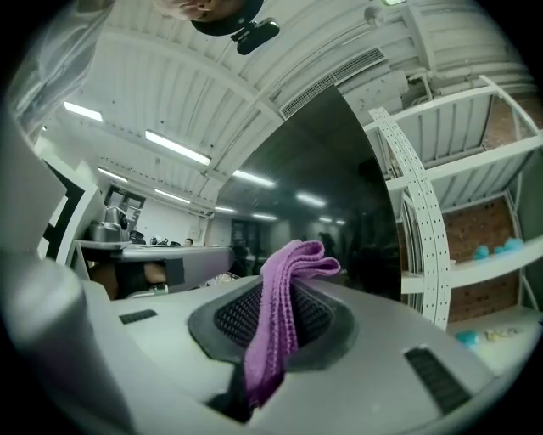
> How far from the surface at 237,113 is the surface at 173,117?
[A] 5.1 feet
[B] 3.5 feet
B
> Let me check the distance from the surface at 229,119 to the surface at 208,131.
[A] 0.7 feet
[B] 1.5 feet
B
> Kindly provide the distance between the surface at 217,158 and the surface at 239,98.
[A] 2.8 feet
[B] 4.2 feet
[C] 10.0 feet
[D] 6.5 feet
B
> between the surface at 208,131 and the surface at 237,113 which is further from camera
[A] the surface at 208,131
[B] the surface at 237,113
A
